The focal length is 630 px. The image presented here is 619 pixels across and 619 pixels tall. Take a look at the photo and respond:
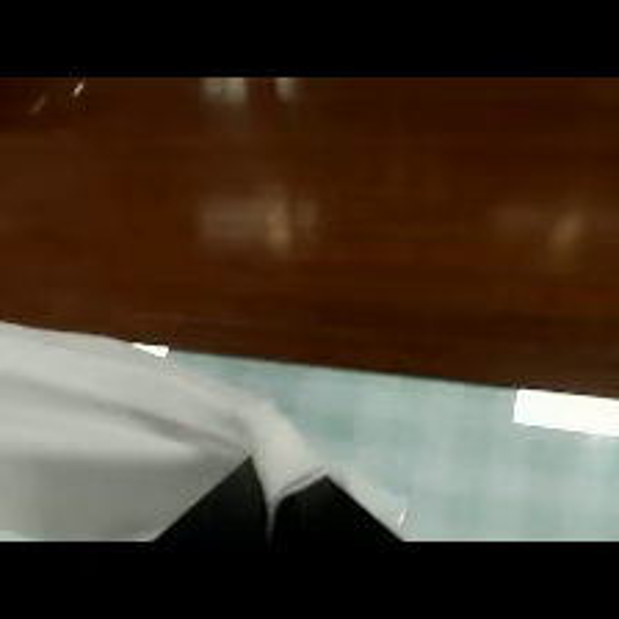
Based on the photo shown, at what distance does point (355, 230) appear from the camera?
868mm

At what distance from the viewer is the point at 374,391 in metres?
0.740

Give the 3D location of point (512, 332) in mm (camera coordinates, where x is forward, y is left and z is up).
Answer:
(749, -288, 13)

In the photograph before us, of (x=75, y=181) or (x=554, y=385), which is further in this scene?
(x=75, y=181)

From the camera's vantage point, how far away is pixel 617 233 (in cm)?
80.1

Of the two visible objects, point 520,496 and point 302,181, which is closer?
point 520,496

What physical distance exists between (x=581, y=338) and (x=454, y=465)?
0.217 meters

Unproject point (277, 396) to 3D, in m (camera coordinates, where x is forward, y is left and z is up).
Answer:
(0.759, -0.011, -0.063)

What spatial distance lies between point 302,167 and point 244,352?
0.329 meters

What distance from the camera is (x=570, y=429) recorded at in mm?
679

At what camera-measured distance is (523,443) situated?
681 mm

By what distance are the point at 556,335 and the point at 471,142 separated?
1.123 ft

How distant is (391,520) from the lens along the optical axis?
0.656m

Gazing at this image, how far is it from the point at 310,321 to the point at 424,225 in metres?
0.210

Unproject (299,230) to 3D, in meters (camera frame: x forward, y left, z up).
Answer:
(0.888, -0.044, 0.159)

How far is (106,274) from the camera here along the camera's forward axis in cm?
90.1

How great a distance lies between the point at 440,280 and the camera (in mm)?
803

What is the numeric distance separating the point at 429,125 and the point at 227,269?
0.384 meters

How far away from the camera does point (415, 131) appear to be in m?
0.956

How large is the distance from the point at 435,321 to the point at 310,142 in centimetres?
38.1
